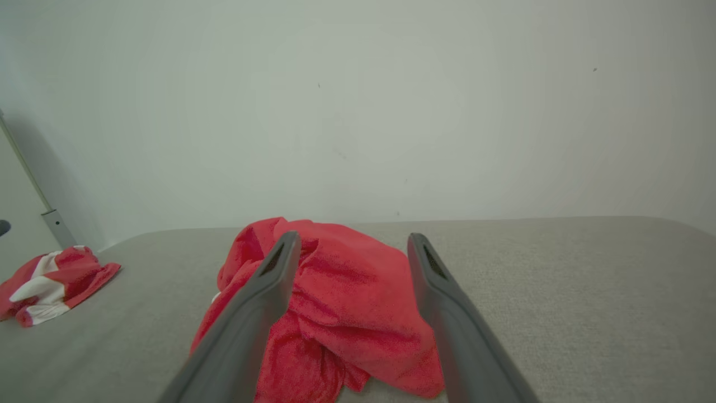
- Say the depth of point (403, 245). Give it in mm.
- Estimated at 371 millimeters.
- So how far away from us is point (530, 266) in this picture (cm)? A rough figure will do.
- Looks like 30 centimeters.
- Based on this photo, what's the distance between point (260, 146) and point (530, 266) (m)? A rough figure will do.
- Around 0.66 meters, point to point.
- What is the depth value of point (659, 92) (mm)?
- Looks like 507 millimeters.
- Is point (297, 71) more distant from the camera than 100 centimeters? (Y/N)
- N
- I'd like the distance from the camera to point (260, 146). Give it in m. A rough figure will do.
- Its depth is about 0.73 meters.
